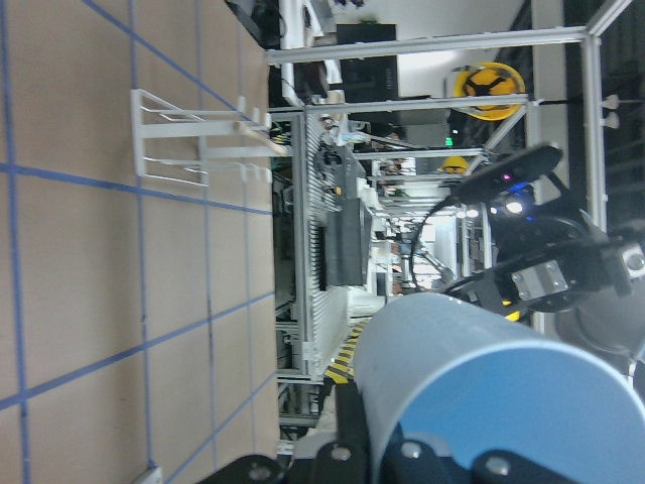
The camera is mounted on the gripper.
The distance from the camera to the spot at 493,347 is 13.3 cm.
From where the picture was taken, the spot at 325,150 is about 220.6 cm away.
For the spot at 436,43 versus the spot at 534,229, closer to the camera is the spot at 534,229.
